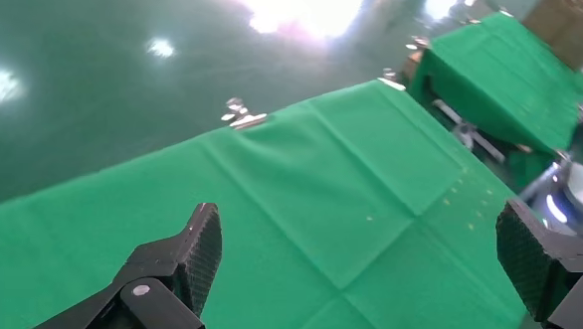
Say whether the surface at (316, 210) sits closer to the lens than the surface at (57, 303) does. nope
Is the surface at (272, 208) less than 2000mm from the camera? yep
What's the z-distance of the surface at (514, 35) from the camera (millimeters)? 2008
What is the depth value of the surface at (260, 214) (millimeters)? 660
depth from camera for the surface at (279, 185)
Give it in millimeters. 715
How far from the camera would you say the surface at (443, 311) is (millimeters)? 687
